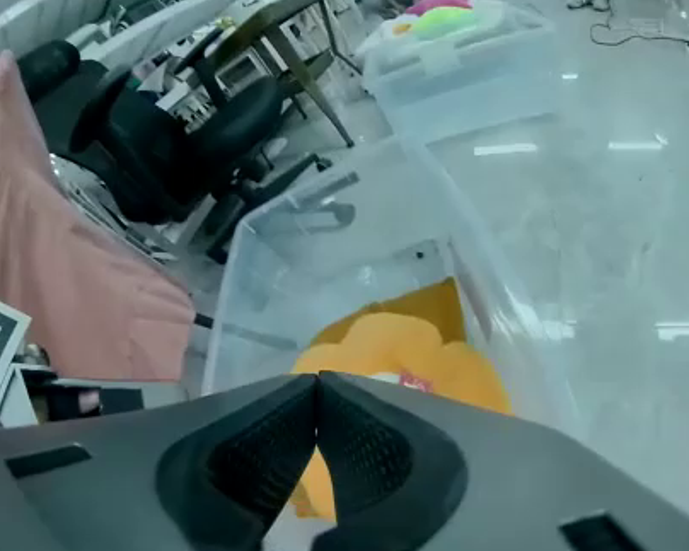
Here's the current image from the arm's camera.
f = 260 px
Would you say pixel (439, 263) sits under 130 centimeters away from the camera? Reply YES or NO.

YES.

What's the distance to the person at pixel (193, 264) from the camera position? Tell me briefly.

I can't tell, because I don't see any person.

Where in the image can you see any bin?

(289, 243)

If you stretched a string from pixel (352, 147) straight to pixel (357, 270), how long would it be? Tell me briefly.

About 64.0 centimeters.

